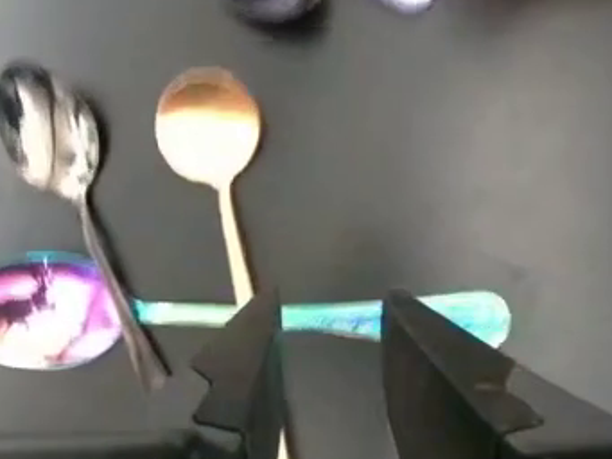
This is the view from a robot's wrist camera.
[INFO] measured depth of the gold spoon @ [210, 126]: 22 centimetres.
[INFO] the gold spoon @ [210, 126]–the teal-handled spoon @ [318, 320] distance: 8 centimetres.
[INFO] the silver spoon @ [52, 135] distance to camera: 23 centimetres.
